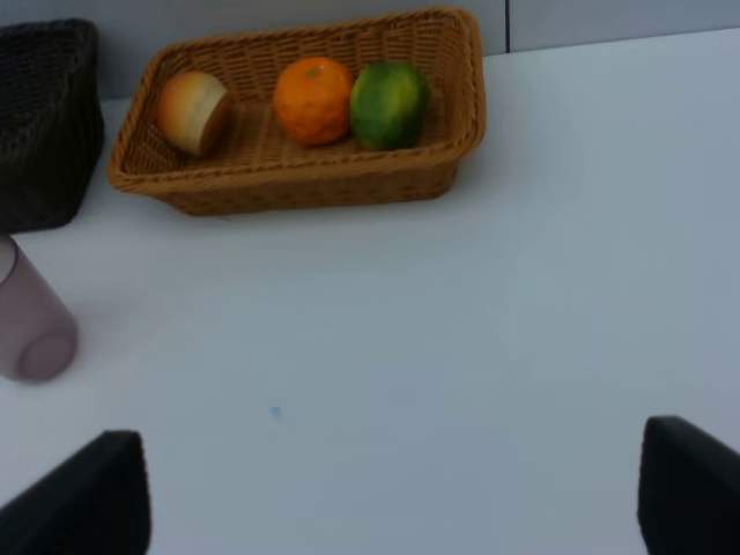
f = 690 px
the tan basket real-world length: 0.308 metres
